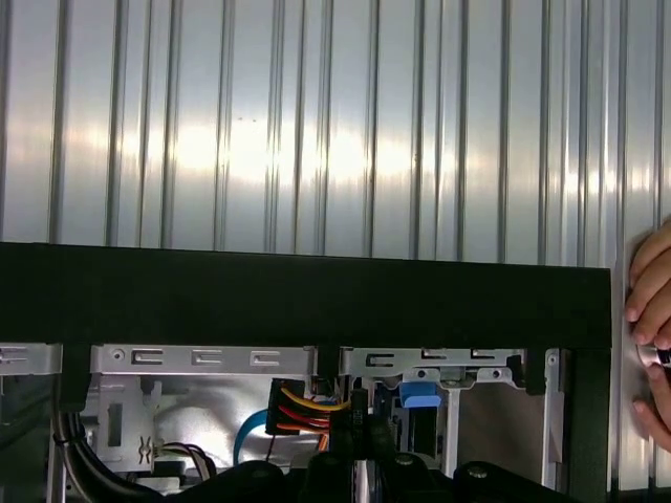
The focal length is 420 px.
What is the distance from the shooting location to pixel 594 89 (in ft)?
1.245

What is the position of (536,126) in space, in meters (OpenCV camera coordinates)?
(0.180, -0.118, 0.370)

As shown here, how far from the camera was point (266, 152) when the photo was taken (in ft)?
1.092

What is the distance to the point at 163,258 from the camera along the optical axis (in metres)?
0.153

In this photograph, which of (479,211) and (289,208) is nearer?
(289,208)

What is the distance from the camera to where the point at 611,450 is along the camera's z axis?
37.8 cm

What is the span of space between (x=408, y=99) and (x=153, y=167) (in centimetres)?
21.5

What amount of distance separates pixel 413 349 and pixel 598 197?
30.9cm

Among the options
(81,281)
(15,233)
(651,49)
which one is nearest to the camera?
(81,281)

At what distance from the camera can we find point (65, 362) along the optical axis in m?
0.152

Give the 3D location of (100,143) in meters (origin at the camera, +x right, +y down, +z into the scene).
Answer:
(-0.180, -0.087, 0.313)

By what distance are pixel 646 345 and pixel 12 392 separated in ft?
1.532

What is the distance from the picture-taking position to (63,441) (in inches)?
7.07

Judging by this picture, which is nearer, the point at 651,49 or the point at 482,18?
the point at 482,18

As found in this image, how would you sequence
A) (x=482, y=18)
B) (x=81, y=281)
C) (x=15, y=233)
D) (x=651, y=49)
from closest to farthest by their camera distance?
(x=81, y=281) < (x=15, y=233) < (x=482, y=18) < (x=651, y=49)

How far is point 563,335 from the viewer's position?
0.177 metres

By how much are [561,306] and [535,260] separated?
21.0cm

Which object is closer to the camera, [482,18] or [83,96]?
[83,96]

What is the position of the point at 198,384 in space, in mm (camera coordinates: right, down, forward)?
(-107, 99, 321)

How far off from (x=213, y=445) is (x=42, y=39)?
1.100 ft

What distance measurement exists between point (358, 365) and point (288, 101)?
0.797 ft

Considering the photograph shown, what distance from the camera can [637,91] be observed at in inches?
15.17

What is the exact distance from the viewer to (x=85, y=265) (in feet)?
0.490
